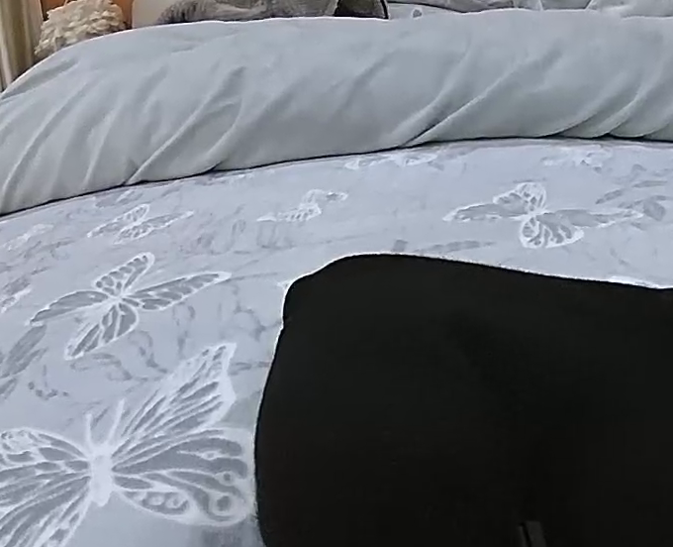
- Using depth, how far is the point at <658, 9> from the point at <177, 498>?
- 1.036 m
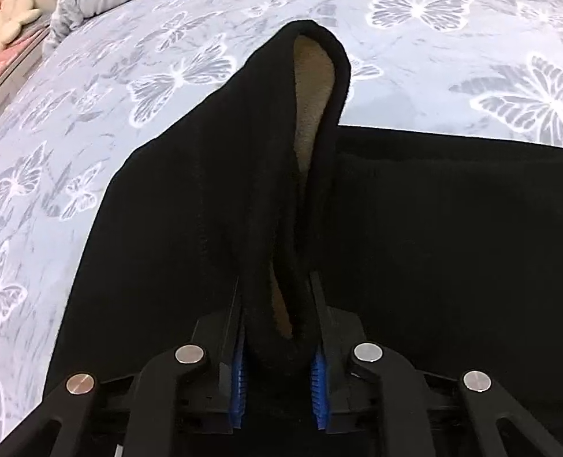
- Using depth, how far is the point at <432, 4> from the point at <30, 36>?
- 1.968 m
